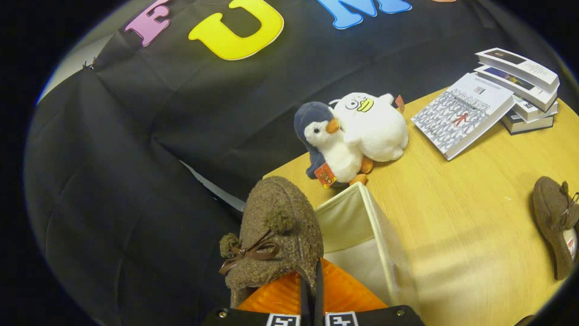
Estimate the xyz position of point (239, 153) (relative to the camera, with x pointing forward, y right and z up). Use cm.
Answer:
(82.1, -21.2, 4.7)

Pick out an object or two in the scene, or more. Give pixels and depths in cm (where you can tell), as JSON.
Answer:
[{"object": "grey-and-white penguin", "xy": [328, 147], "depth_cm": 40.5}, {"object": "wooden table", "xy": [463, 231], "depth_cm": 21.2}, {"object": "open cream fabric storage box", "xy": [369, 234]}, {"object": "brown fuzzy shoe", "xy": [276, 234], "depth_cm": 13.4}]

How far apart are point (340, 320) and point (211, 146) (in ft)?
2.734

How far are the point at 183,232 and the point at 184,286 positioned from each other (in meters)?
0.251

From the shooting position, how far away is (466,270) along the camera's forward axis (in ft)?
0.540

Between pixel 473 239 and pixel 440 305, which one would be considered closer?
pixel 440 305

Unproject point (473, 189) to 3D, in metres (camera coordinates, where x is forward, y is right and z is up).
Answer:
(0.238, 0.331, -0.043)

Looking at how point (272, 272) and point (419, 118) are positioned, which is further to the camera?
point (419, 118)

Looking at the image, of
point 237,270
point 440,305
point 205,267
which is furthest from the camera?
point 205,267

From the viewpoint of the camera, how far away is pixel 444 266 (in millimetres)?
200

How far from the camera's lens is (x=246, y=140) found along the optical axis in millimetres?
778

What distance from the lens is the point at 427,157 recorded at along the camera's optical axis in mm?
356

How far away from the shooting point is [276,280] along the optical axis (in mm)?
104

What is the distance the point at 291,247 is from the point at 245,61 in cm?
68.2

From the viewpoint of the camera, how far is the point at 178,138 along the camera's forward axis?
0.762 m

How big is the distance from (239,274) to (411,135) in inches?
19.32

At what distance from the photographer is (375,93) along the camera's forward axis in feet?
2.059

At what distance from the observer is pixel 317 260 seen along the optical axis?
0.123 m
